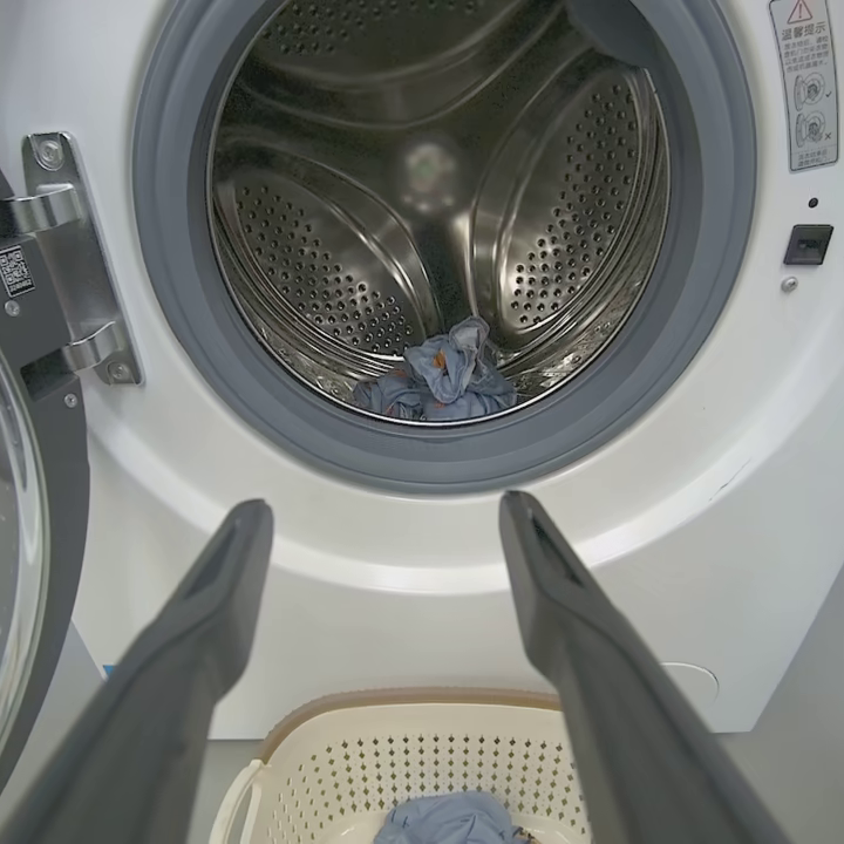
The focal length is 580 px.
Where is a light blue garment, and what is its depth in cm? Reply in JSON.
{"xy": [447, 818], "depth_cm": 45.6}
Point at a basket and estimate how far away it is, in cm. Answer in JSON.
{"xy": [380, 748], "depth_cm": 45.6}
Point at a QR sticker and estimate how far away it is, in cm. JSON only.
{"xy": [14, 273], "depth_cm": 26.3}
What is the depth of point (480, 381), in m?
0.535
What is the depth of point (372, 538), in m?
0.420
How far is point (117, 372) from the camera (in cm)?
35.0
